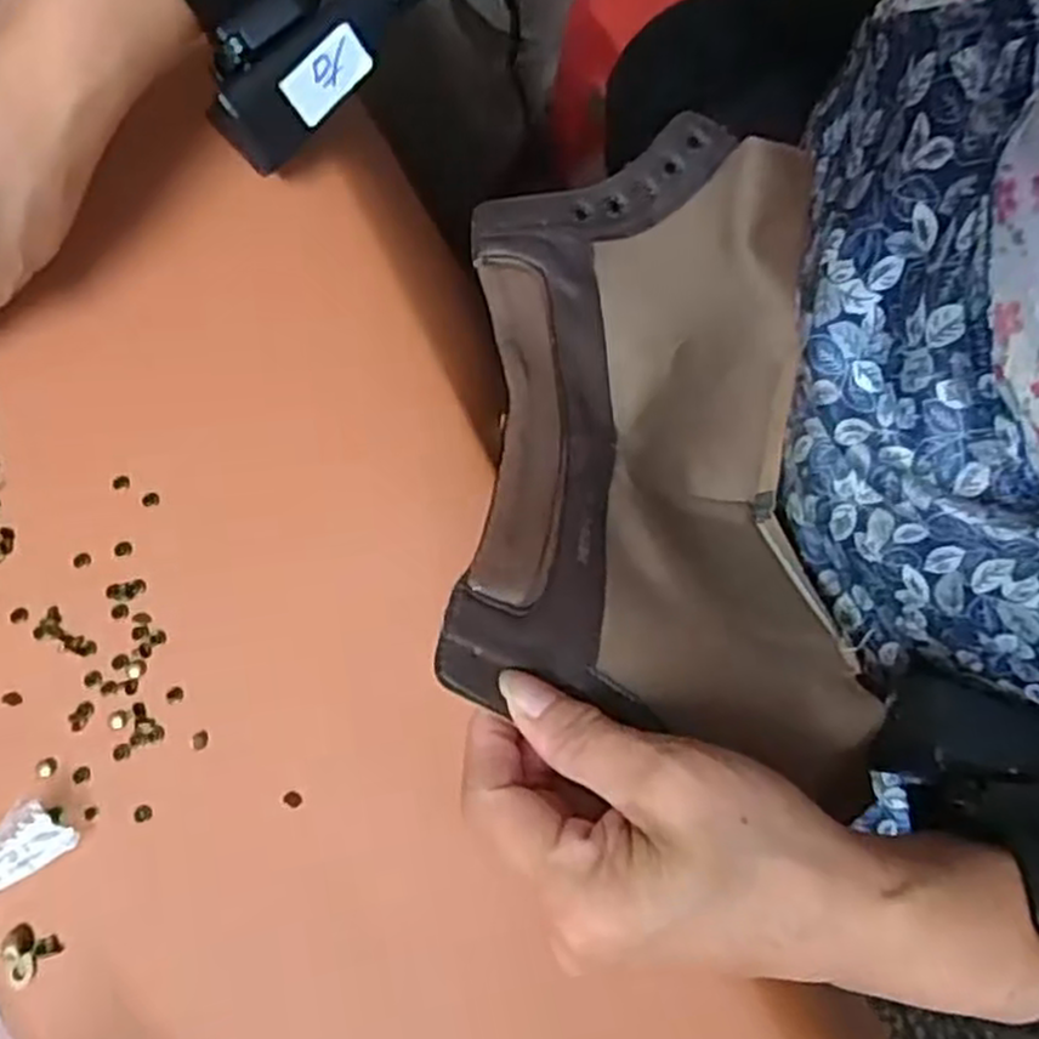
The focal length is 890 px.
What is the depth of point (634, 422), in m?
0.304
